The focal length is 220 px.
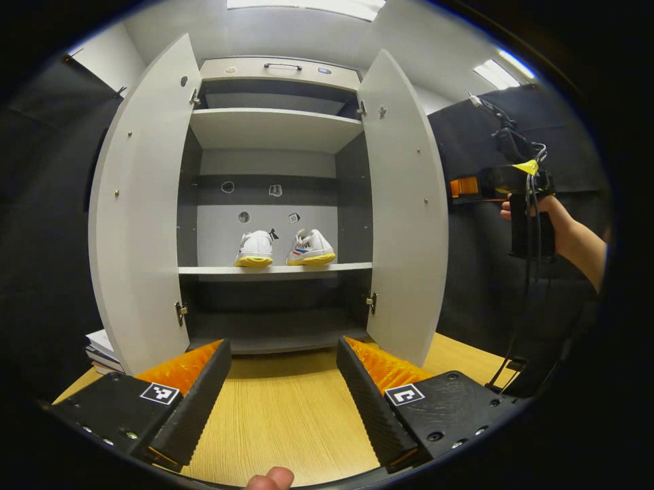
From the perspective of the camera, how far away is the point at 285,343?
44.0cm

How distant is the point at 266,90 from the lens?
1.621 feet

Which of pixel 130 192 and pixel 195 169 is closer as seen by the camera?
pixel 130 192

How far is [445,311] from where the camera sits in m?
1.069

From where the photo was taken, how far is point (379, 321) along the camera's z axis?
46.3 cm

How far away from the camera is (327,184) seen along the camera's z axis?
747mm

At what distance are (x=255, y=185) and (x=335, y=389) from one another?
2.338 ft

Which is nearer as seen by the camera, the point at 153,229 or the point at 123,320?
the point at 123,320

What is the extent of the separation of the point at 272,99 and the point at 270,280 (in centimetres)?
68.5

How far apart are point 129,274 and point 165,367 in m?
0.195

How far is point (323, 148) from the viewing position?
69.0 centimetres

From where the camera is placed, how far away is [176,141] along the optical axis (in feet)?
1.045

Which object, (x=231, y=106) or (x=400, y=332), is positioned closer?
(x=400, y=332)

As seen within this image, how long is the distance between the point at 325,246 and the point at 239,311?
404 millimetres

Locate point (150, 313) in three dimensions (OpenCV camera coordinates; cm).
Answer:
(-25.5, 11.7, 22.7)

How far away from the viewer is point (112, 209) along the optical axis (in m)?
0.150

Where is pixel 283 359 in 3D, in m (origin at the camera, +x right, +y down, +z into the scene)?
(-0.110, 0.371, 0.531)
